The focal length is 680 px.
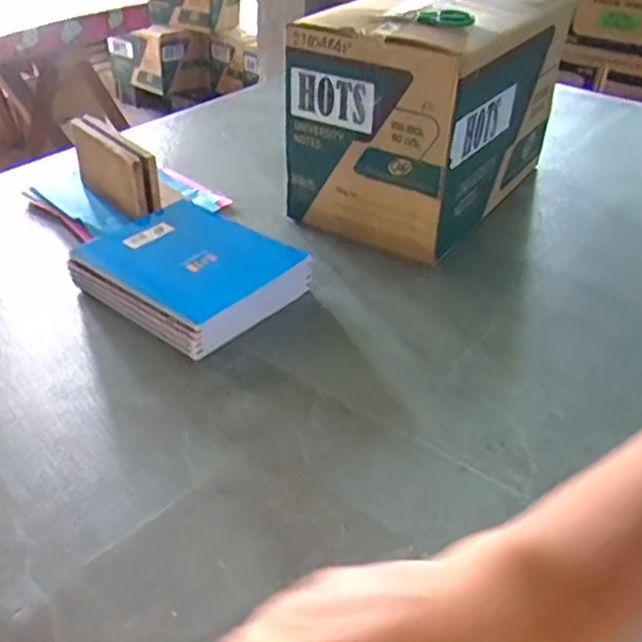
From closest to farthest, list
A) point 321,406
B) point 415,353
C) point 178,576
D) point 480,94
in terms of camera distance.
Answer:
point 178,576 < point 321,406 < point 415,353 < point 480,94

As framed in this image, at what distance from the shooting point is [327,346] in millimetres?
848

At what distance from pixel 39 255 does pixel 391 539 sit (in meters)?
0.740

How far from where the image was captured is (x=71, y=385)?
2.572 feet

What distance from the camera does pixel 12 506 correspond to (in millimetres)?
648

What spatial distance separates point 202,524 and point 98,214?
65.4 cm

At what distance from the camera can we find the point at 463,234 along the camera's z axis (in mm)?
1005

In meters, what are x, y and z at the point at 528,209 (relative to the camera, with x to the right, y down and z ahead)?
(0.350, -0.188, 1.152)

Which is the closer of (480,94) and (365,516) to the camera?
(365,516)

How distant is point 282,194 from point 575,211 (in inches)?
20.01

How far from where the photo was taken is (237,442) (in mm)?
715

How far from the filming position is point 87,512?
25.33 inches

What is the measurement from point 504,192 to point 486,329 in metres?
0.336

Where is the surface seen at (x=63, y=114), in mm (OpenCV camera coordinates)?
(-983, -788, 2598)

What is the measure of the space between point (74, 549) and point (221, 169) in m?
0.915

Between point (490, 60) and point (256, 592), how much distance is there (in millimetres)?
706

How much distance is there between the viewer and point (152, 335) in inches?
32.99

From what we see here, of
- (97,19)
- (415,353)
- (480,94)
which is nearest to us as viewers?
(415,353)

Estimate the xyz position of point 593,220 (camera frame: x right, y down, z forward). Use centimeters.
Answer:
(45.7, -16.9, 114.3)

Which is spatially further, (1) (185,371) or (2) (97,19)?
(2) (97,19)

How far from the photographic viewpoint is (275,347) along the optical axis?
83.7 centimetres

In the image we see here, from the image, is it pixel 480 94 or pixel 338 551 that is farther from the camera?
pixel 480 94

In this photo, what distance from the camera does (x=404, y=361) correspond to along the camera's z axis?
834 mm
